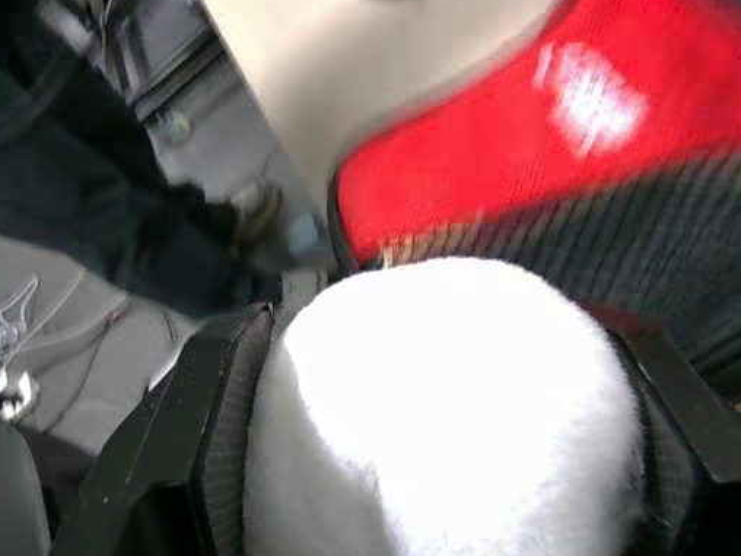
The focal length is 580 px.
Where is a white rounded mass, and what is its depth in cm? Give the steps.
Location: (447, 431)
Endpoints: (248, 439), (643, 439)
Apparent size = 643 - 248 = 395 px
Actual size ~ 5.0 cm
Distance = focal length * actual size / apparent size = 580 * 5.0 / 395 = 7.3 cm
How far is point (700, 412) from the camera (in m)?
0.066
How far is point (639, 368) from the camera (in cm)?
7.3
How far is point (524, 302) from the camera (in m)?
0.079
